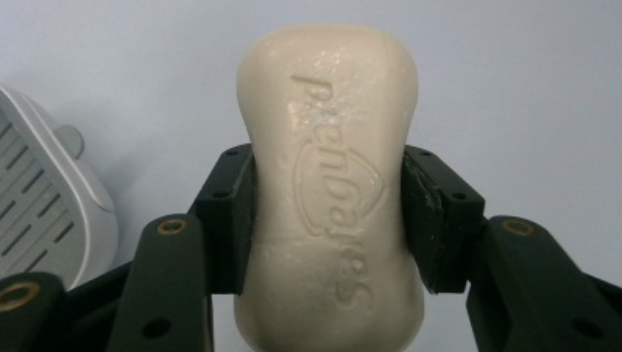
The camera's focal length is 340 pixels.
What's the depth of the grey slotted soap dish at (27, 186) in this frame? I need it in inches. 6.7
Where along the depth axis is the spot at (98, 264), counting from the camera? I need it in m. 0.158
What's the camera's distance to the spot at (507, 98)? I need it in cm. 22.0
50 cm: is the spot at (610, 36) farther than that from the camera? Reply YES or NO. NO
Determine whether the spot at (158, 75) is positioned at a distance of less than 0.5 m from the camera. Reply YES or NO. YES
